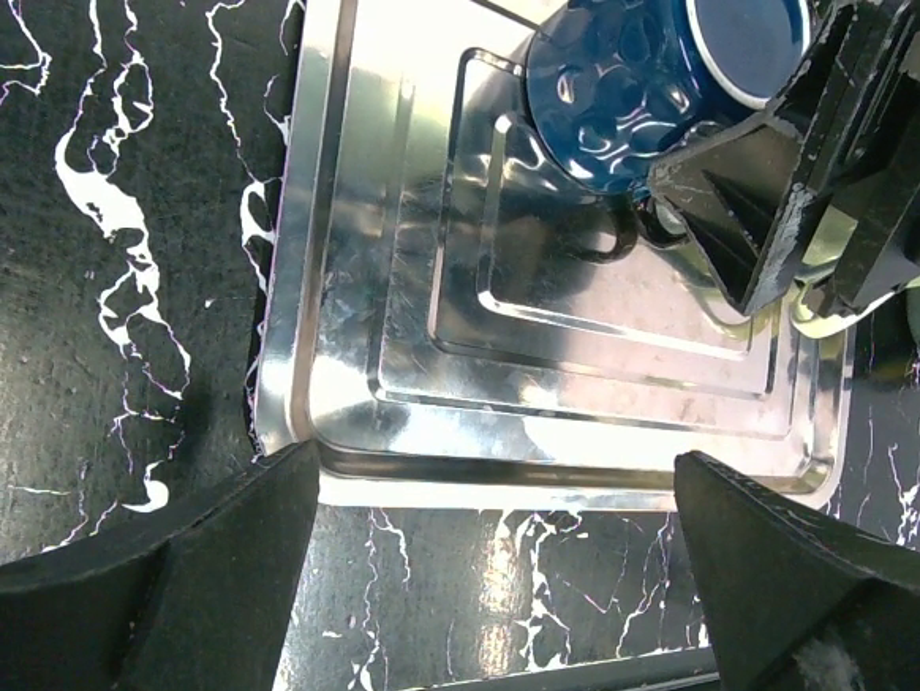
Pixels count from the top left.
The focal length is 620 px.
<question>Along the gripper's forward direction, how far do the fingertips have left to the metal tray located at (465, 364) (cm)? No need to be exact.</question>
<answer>About 10 centimeters.</answer>
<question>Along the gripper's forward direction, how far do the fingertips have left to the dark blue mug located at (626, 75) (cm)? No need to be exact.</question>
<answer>About 16 centimeters.</answer>
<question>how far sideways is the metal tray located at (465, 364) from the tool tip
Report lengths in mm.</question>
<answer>Left: 17 millimeters.</answer>
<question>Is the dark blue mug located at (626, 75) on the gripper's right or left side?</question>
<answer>Right.</answer>
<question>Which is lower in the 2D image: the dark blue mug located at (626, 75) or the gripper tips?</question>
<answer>The gripper tips.</answer>
